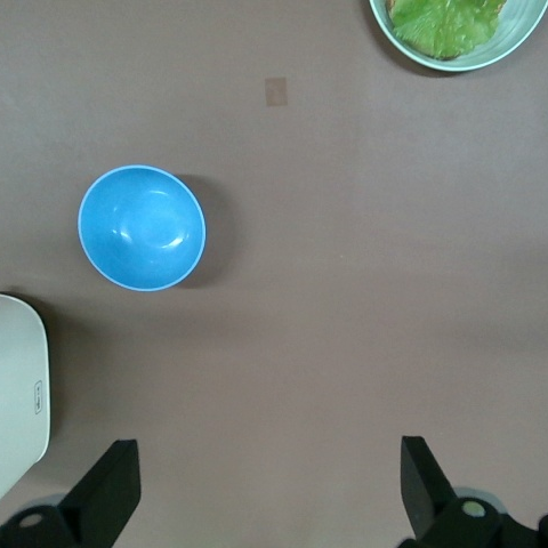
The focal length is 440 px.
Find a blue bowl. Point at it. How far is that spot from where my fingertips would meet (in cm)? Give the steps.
Where the fingertips would meet: at (272, 446), depth ≈ 16.4 cm
Blue bowl: at (140, 217), depth ≈ 50.8 cm
Ahead = object depth - fingertip depth = 50.8 - 16.4 = 34.4 cm
Right of the fingertips ≈ -17.3 cm
Down from the fingertips ≈ -13.3 cm
Straight-line distance = √(ahead² + right² + down²) = √(34.4² + (-17.3)² + (-13.3)²) = 40.7 cm
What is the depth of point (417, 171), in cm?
51.4
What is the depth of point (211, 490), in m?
0.604
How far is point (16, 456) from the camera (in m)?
0.491
